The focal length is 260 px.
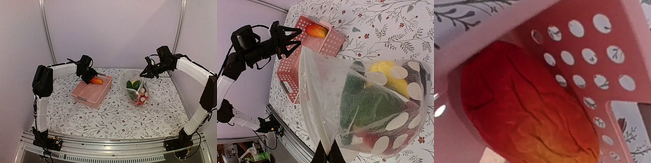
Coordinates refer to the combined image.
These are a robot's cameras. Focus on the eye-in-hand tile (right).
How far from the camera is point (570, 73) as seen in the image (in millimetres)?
140

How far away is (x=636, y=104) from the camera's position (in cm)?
12.7

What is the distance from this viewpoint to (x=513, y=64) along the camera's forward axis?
4.40 inches

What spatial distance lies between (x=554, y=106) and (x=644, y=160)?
7.2cm

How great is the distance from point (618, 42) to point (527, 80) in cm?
4.2

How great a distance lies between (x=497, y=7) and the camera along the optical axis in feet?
0.497

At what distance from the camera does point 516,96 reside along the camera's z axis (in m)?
0.109

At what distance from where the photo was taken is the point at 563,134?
0.400ft

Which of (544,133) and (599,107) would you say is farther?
(599,107)

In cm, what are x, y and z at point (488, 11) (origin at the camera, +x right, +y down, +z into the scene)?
(-3.2, -4.2, 14.9)

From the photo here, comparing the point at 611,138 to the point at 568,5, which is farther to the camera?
the point at 611,138

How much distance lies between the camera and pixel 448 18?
136 millimetres

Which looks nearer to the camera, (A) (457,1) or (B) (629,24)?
(B) (629,24)

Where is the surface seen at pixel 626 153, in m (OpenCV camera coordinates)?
(0.052, 0.044, 0.150)

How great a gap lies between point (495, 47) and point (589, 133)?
68 millimetres

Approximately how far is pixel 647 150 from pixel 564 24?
3.38 inches

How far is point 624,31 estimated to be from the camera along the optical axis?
0.096 metres
